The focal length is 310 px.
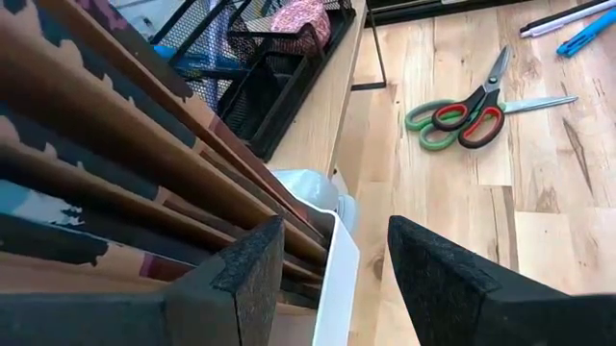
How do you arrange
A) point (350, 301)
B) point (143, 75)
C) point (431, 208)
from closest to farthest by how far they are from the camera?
point (143, 75)
point (350, 301)
point (431, 208)

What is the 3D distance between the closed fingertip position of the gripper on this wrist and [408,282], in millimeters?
29

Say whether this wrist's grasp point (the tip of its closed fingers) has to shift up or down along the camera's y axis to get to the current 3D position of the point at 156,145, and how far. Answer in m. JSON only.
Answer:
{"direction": "up", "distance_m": 0.026}

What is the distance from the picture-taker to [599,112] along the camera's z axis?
35.3 centimetres

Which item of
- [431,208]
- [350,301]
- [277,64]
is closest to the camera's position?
[350,301]

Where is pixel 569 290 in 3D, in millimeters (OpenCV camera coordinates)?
(238, 105, 283)

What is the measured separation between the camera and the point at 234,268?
0.220 feet

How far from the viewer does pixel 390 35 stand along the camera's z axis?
0.539 m

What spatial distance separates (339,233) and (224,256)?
0.105 m

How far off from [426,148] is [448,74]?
134 millimetres

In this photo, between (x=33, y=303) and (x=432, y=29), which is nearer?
(x=33, y=303)

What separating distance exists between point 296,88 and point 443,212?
0.216 m

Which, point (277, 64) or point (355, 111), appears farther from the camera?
point (355, 111)

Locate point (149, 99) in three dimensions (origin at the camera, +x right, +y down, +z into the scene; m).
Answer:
(-0.035, -0.016, 0.066)

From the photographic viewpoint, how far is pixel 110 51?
60 mm

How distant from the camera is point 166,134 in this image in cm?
7.0

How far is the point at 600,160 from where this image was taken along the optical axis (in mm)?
328

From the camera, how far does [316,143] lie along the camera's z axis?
0.279m

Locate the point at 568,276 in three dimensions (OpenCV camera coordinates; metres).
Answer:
(0.242, 0.094, 0.288)

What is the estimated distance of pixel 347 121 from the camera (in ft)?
1.549

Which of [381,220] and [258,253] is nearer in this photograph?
[258,253]

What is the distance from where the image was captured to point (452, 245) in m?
0.081

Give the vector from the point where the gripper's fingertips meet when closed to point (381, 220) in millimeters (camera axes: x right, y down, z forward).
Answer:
(76, 35, 268)

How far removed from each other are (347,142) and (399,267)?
0.366m

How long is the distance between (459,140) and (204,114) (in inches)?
14.05

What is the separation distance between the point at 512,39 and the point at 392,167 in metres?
0.266

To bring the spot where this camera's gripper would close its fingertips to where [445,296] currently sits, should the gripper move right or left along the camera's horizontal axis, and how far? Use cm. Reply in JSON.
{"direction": "right", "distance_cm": 2.1}
